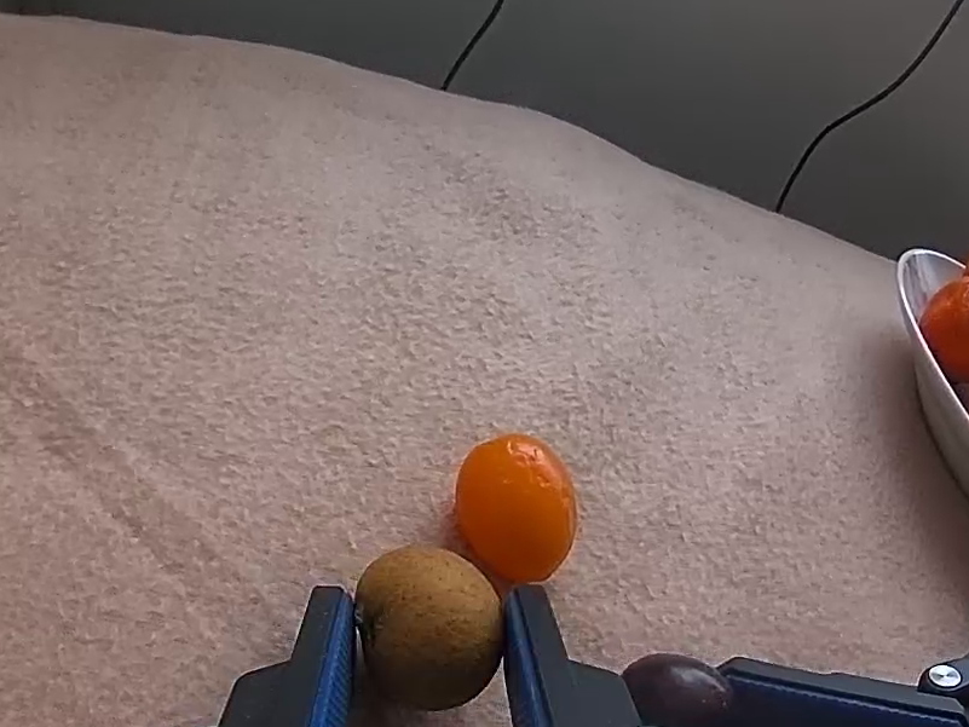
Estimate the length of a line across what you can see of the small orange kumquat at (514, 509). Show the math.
Actual size: about 2.4 cm
Edges: (452, 521), (576, 498)
Apparent size = sqrt((576 - 452)^2 + (521 - 498)^2) = 126 px
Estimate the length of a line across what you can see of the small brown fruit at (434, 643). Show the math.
Actual size: about 2.8 cm
Edges: (419, 545), (445, 710)
Apparent size = sqrt((445 - 419)^2 + (710 - 545)^2) = 167 px
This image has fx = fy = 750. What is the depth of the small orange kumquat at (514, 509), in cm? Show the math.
Distance from the camera = focal length * actual size / apparent size = 750 * 2.4 / 126 = 14.3 cm
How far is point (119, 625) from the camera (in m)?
0.114
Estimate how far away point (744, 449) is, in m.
0.193
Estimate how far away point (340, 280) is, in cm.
18.5
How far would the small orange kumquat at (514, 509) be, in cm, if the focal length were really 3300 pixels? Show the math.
Distance from the camera = focal length * actual size / apparent size = 3300 * 2.4 / 126 = 62.9 cm
